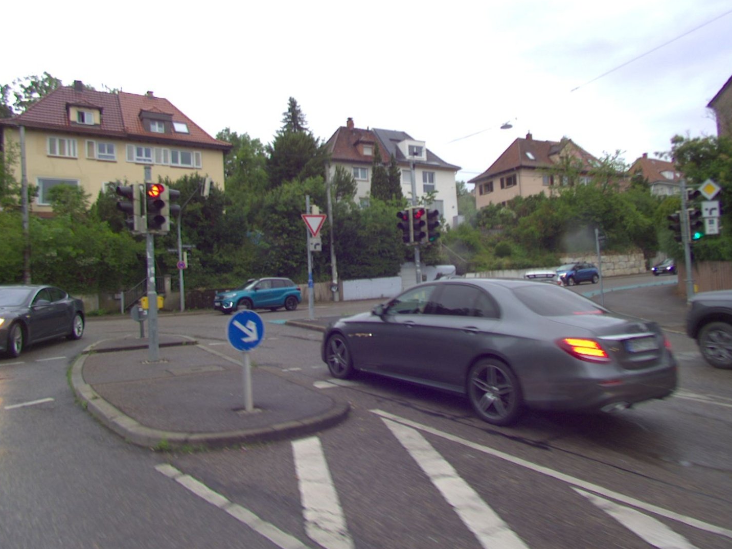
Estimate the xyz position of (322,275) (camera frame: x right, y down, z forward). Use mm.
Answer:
(-3003, 51, 35143)

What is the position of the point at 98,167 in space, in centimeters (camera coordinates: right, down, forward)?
(-1922, -749, 3641)

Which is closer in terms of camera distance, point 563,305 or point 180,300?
point 563,305

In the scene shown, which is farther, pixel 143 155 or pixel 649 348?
pixel 143 155

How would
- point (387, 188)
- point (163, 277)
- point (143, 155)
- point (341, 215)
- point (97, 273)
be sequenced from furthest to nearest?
point (387, 188)
point (143, 155)
point (341, 215)
point (163, 277)
point (97, 273)

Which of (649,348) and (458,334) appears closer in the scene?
(649,348)

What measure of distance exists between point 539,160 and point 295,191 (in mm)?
40297

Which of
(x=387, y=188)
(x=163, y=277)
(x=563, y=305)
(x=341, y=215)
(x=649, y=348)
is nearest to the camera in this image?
(x=649, y=348)

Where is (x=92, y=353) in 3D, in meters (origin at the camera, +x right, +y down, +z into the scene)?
(-5.47, 1.55, 10.21)

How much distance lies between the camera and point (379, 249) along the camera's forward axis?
36562 mm

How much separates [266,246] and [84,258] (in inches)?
408

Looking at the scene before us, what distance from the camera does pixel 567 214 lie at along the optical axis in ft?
160

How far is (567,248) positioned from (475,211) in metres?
18.6

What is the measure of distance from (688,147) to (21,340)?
18.9 metres

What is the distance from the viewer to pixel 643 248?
5688 centimetres

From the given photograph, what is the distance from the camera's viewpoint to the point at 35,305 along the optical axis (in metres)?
11.3

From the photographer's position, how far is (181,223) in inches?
1239

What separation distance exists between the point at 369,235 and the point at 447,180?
20.5 m

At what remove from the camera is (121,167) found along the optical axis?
37.3 meters

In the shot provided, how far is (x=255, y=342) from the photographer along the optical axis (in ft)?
41.3

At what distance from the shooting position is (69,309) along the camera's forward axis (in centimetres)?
1279

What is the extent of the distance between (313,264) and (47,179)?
19.1m

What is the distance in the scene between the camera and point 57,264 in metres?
25.6
